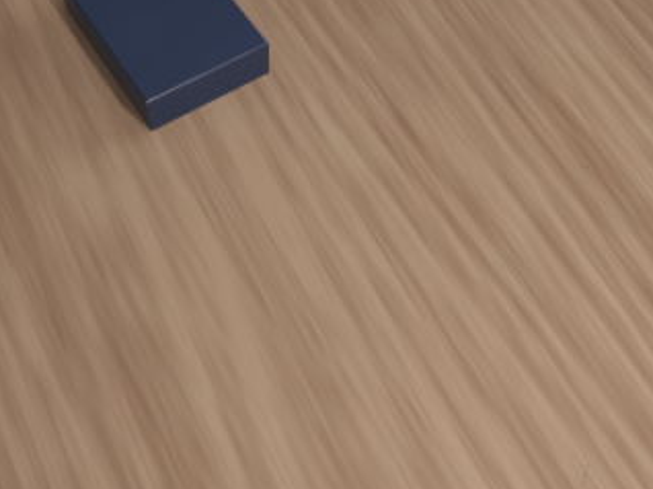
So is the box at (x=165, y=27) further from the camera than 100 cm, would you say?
No
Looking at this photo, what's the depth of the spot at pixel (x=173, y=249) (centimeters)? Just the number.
52.1
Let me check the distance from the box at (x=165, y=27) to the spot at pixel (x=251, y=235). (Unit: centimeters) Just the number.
10.9
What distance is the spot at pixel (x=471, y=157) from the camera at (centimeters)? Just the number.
54.9
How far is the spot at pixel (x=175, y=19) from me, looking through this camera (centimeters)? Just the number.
55.5
